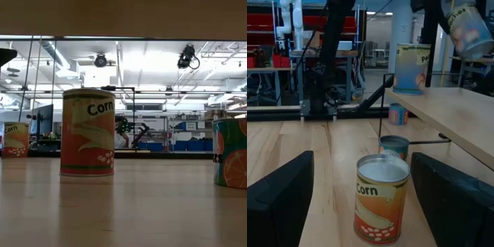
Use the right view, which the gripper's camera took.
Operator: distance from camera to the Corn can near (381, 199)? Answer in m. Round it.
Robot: 0.27 m
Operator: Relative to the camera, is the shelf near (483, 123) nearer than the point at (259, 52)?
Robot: yep
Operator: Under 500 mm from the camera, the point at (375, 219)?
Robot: yep
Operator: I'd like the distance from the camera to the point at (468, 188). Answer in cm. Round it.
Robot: 7 cm
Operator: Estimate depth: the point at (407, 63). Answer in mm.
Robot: 455 mm
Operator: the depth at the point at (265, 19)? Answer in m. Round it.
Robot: 3.53 m
